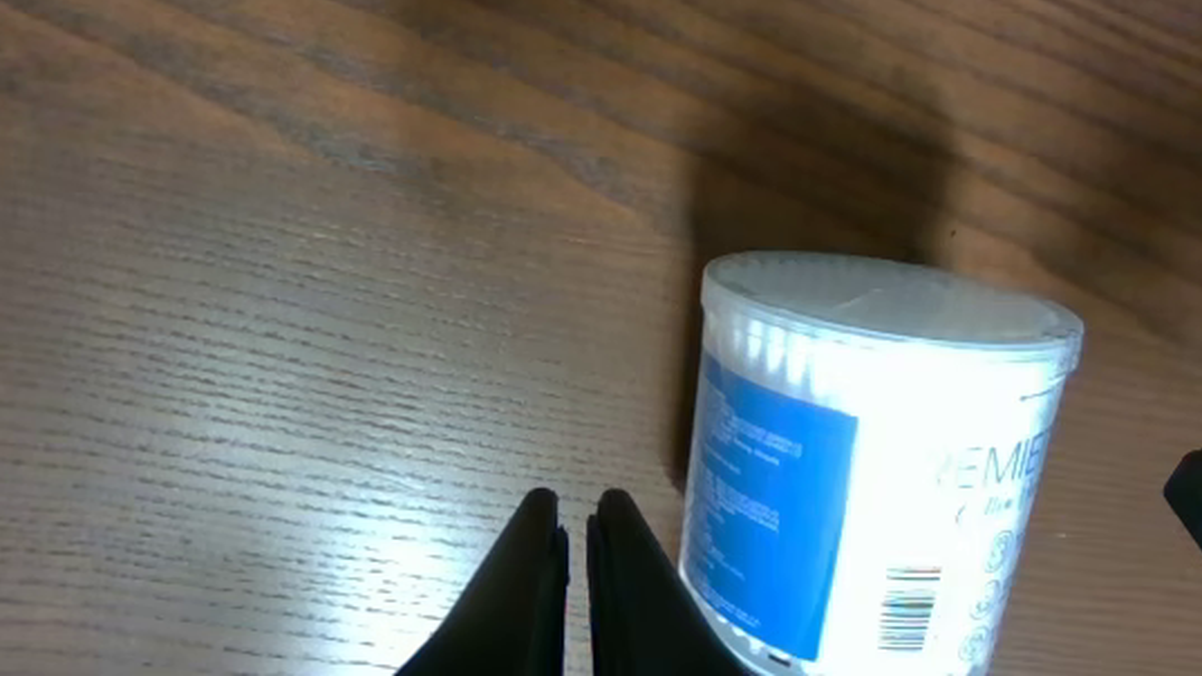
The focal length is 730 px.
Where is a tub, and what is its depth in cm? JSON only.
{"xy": [867, 475], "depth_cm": 14.9}
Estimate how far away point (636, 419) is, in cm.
20.7
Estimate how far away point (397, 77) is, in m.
0.17
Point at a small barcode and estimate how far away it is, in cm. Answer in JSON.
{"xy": [918, 609], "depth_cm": 15.4}
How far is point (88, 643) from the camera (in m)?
0.19
